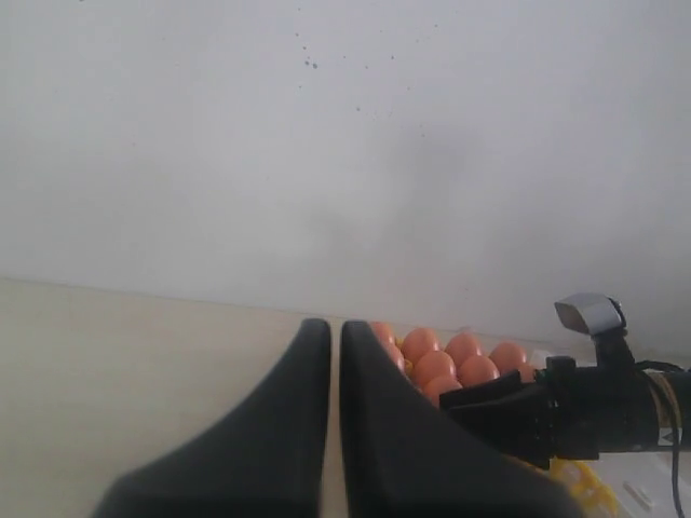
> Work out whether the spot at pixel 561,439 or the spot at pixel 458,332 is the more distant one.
The spot at pixel 458,332.
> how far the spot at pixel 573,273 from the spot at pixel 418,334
~305 mm.
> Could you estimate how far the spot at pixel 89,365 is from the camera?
~525 mm.
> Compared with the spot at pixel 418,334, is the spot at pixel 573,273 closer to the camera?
No.
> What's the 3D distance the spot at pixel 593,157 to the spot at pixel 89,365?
~639 mm.
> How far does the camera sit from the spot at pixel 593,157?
~694 mm.
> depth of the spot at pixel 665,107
~677 mm.
